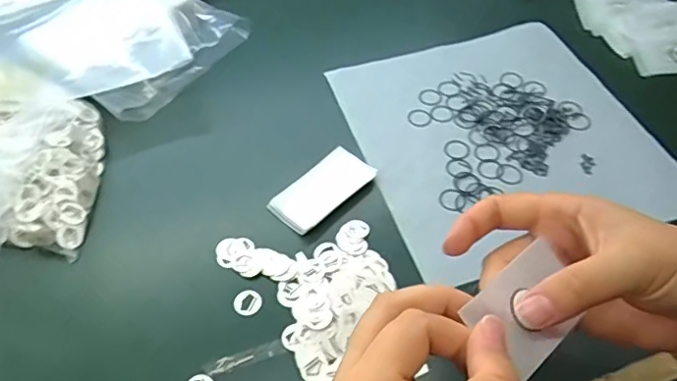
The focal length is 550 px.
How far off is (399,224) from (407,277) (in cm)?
4.8

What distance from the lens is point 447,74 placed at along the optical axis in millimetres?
518

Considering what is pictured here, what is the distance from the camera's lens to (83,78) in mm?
463

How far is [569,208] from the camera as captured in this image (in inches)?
11.31

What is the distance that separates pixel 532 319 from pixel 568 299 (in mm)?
18

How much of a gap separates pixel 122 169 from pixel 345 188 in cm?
19.2

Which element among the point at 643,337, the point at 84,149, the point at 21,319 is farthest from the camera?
the point at 84,149

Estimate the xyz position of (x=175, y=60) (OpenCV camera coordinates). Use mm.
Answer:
(-141, -112, 468)

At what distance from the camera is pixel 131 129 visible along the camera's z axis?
1.575 ft

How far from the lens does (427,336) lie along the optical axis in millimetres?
225

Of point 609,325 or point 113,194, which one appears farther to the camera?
point 113,194

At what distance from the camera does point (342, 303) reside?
0.37 metres

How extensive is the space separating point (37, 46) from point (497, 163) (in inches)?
16.92

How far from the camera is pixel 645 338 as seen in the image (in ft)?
0.92

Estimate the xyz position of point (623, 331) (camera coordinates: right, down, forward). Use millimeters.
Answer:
(145, 72, 283)

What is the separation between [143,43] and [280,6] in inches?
8.43

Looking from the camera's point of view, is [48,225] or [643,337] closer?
[643,337]

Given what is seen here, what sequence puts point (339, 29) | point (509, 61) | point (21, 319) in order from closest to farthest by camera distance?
point (21, 319) → point (509, 61) → point (339, 29)

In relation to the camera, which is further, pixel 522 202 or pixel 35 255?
pixel 35 255

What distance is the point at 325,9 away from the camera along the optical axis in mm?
644

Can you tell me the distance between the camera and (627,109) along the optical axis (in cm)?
48.8

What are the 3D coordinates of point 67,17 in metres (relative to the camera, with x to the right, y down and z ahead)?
(-0.261, -0.167, 0.520)

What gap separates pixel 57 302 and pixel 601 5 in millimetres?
579
